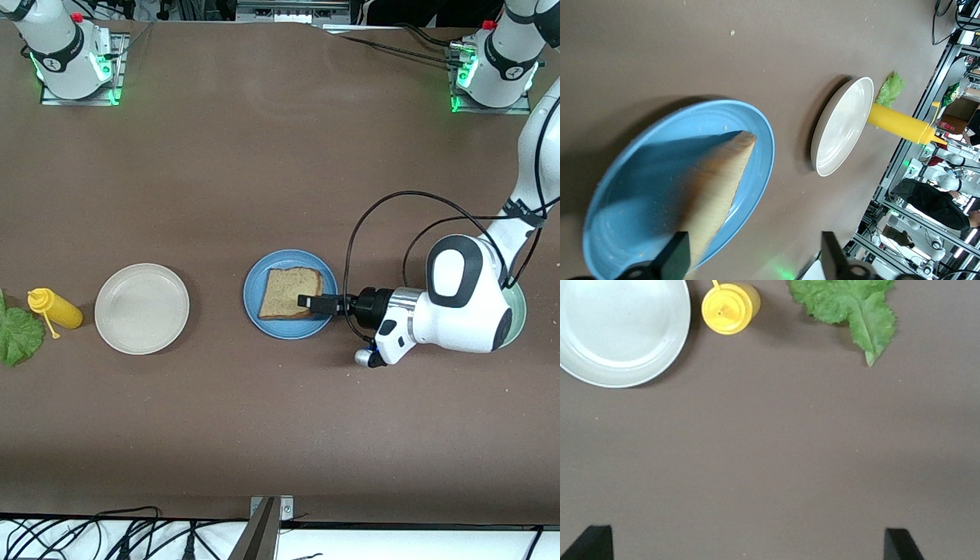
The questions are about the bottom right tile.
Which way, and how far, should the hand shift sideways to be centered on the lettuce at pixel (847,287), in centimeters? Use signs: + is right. 9.1
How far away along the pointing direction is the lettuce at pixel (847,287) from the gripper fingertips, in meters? 0.402
